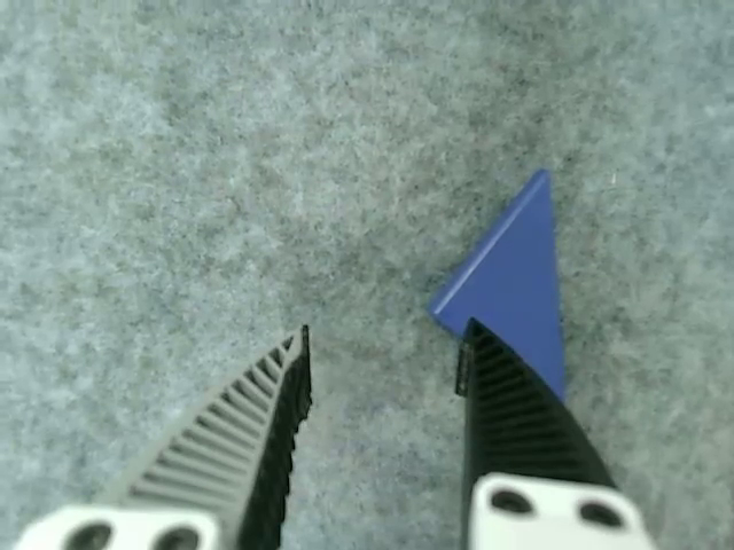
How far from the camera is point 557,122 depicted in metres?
0.144

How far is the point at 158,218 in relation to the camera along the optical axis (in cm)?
13.3

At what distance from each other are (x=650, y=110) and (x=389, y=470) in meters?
0.126

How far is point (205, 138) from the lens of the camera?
13.3 cm

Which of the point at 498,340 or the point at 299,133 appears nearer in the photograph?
the point at 498,340

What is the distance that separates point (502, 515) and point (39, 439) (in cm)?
12.4

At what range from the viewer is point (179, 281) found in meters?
0.135

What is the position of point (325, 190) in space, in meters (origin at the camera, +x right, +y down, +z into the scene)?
(-0.011, -0.023, 0.139)

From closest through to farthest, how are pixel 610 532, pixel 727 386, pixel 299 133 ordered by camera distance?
1. pixel 610 532
2. pixel 299 133
3. pixel 727 386

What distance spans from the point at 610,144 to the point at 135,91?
12.8cm

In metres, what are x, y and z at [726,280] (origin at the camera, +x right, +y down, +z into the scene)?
(0.107, 0.001, 0.155)

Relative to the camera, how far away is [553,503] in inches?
2.76

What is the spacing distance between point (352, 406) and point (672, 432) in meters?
0.098

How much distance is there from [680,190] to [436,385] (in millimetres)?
90

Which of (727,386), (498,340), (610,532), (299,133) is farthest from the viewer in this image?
(727,386)

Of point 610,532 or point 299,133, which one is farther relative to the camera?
point 299,133

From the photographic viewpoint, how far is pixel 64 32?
127 millimetres

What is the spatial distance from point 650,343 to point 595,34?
0.089 meters

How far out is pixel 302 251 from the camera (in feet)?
0.457

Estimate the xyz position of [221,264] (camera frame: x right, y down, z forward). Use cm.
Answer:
(-3.8, -0.3, 13.7)

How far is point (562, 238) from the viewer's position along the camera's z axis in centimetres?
14.7

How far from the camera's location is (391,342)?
14.4 centimetres
